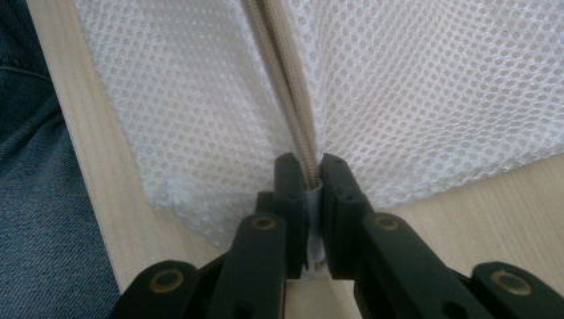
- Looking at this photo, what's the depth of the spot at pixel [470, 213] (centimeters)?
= 11.5
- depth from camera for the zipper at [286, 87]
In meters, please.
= 0.087
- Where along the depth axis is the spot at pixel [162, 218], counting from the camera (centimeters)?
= 10.7
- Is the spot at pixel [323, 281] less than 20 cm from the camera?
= Yes.
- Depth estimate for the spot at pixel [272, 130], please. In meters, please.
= 0.091
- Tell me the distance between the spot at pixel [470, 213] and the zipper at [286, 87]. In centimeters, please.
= 9.0
